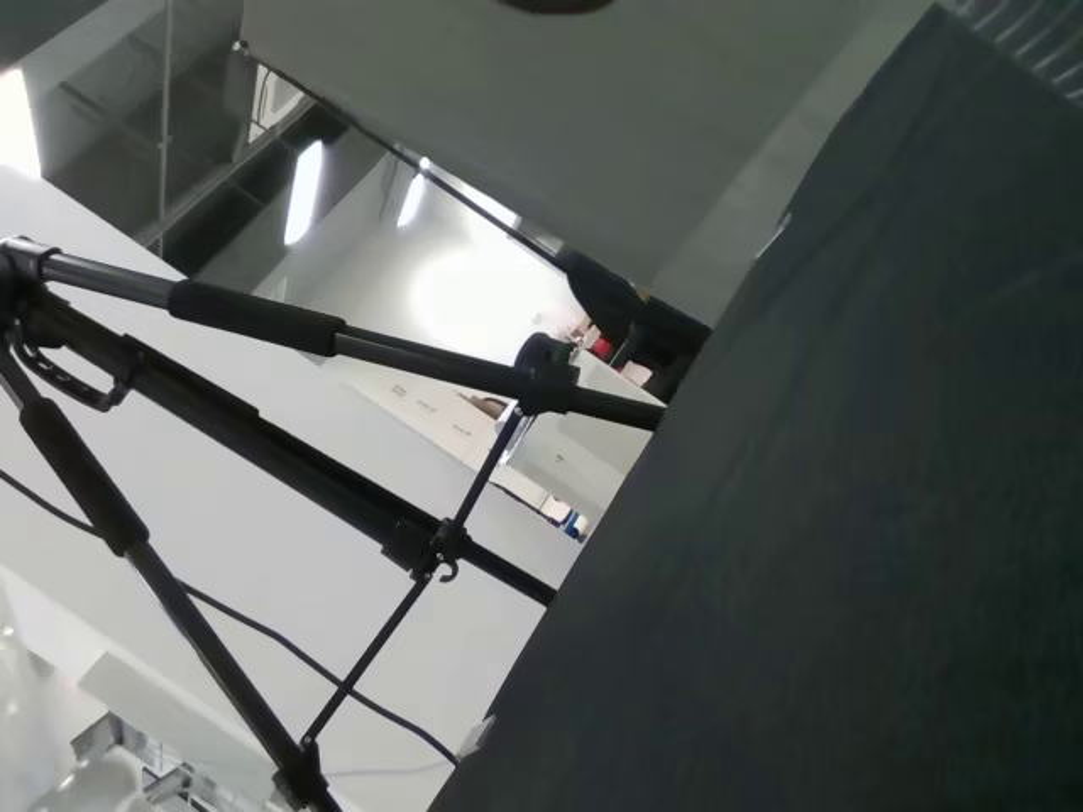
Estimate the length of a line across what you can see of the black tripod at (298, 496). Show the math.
True span ≈ 30.0 cm
Edges: (253, 732), (333, 318)
Apparent span = √((333 - 253)² + (732 - 318)²) = 422 px
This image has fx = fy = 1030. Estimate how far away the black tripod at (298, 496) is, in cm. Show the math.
Distance = focal length × true span / apparent span = 1030 × 30.0 / 422 = 73.2 cm
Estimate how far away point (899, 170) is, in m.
0.47
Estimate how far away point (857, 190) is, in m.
0.53
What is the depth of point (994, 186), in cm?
30.8
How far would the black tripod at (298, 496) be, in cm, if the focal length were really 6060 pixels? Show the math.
Distance = focal length × true span / apparent span = 6060 × 30.0 / 422 = 430.8 cm
